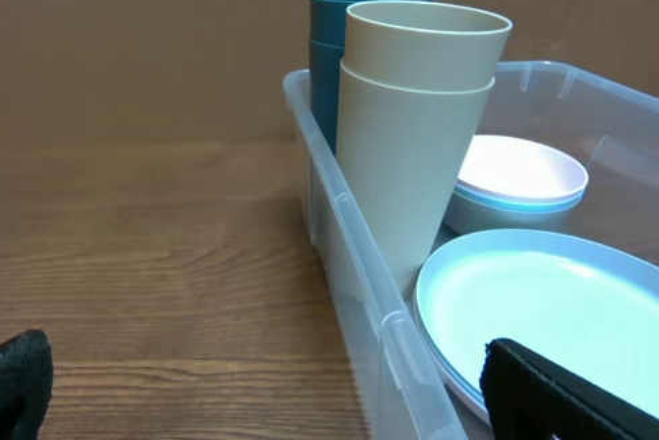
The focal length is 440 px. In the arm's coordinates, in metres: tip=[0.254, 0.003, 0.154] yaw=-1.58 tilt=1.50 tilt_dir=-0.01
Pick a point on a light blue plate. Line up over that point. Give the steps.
Light blue plate: pixel (541, 289)
Spot straight below the gripper: below the picture
Offset right in the picture ≈ 0.199 m
Offset up in the picture ≈ 0.180 m
Picture right, in the arm's axes = (cos(yaw), sin(yaw)) = (cos(-1.58), sin(-1.58)) = (-0.009, -1.000)
Picture up, in the arm's axes = (-sin(yaw), cos(yaw)) = (1.000, -0.009)
Move = offset right × picture right + offset up × picture up = 0.199 × (-0.009, -1.000) + 0.180 × (1.000, -0.009) = (0.178, -0.201) m
Target = tip + move = (0.254, 0.003) + (0.178, -0.201) = (0.432, -0.198) m
Distance to move = √(0.178² + (-0.201)²) = 0.268 m
Lined up to begin with (within 0.02 m)? 0.268 ≥ 0.02, so no
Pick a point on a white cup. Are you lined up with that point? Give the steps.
White cup: pixel (424, 45)
Spot straight below the gripper: below the picture
Offset right in the picture ≈ 0.077 m
Offset up in the picture ≈ 0.161 m
Picture right, in the arm's axes = (cos(yaw), sin(yaw)) = (cos(-1.58), sin(-1.58)) = (-0.009, -1.000)
Picture up, in the arm's axes = (-sin(yaw), cos(yaw)) = (1.000, -0.009)
Move = offset right × picture right + offset up × picture up = 0.077 × (-0.009, -1.000) + 0.161 × (1.000, -0.009) = (0.160, -0.078) m
Target = tip + move = (0.254, 0.003) + (0.160, -0.078) = (0.414, -0.075) m
Distance to move = √(0.160² + (-0.078)²) = 0.178 m
Lined up (within 0.02 m)? 0.178 ≥ 0.02, so no
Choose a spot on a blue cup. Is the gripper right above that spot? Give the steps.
Blue cup: pixel (330, 0)
Spot straight below the gripper: below the picture
Offset right in the picture ≈ 0.042 m
Offset up in the picture ≈ 0.268 m
Picture right, in the arm's axes = (cos(yaw), sin(yaw)) = (cos(-1.58), sin(-1.58)) = (-0.009, -1.000)
Picture up, in the arm's axes = (-sin(yaw), cos(yaw)) = (1.000, -0.009)
Move = offset right × picture right + offset up × picture up = 0.042 × (-0.009, -1.000) + 0.268 × (1.000, -0.009) = (0.268, -0.044) m
Target = tip + move = (0.254, 0.003) + (0.268, -0.044) = (0.522, -0.041) m
Distance to move = √(0.268² + (-0.044)²) = 0.272 m
Lined up (within 0.02 m)? 0.272 ≥ 0.02, so no
